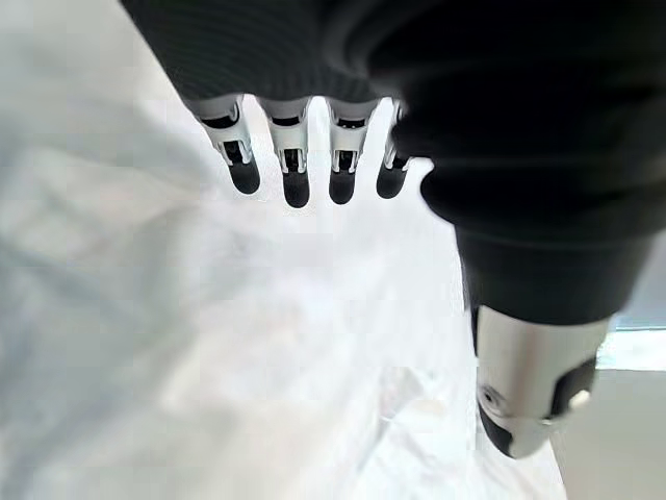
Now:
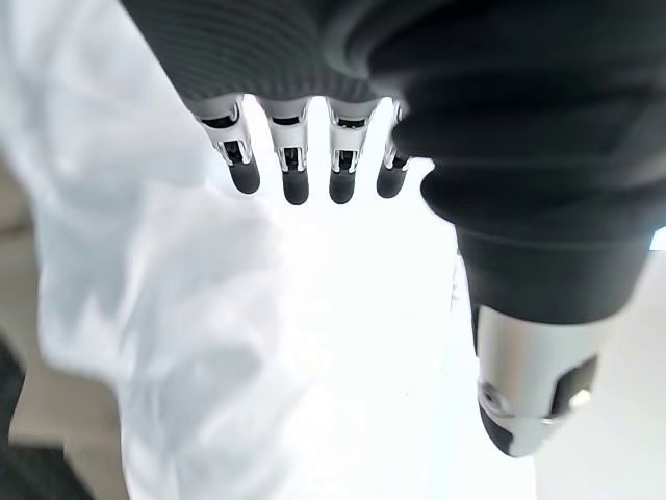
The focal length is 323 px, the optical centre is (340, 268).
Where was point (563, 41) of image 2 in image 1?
on the gripper
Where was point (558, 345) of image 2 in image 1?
on the gripper
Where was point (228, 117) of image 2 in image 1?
on the gripper
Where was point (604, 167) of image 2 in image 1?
on the gripper
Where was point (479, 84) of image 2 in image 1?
on the gripper
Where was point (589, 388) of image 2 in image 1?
on the gripper
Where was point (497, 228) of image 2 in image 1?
on the gripper
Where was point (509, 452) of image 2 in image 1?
on the gripper
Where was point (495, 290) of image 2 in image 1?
on the gripper
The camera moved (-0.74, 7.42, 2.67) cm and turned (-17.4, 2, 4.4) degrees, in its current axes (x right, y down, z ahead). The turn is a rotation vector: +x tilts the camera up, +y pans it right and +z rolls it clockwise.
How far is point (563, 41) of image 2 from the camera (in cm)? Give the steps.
Match in image 1: it moves with the camera, so can't triangulate
Estimated depth ≈ 4.6 cm
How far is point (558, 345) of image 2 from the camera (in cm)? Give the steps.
Match in image 1: it moves with the camera, so can't triangulate
Estimated depth ≈ 7.2 cm
